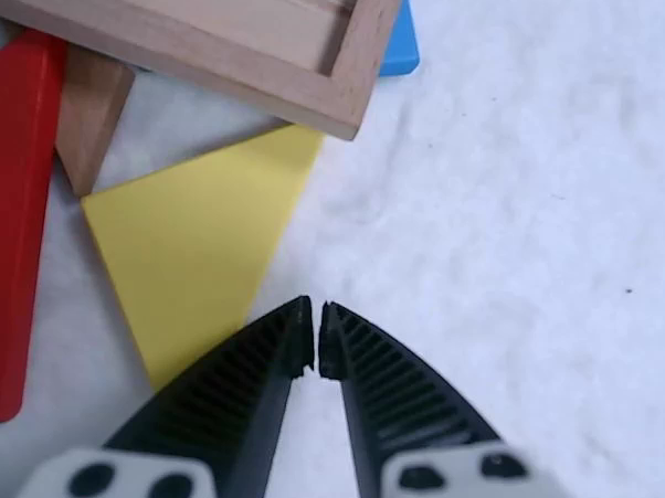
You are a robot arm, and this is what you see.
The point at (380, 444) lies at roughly 84 millimetres from the camera.
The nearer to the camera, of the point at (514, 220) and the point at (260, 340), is the point at (260, 340).
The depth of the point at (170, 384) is 98 millimetres.
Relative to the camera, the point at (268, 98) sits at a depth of 113 millimetres.
